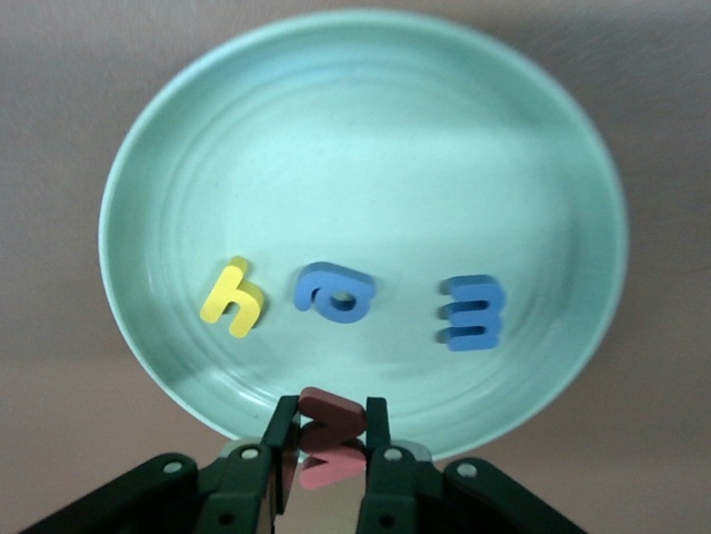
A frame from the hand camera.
the green plate at 201,134 distance from the small red letter at 329,435 - 11.6 cm
estimated depth of the green plate at 201,134 - 15.6 cm
dist the surface at 182,398 to the surface at 300,25 - 16.1 cm
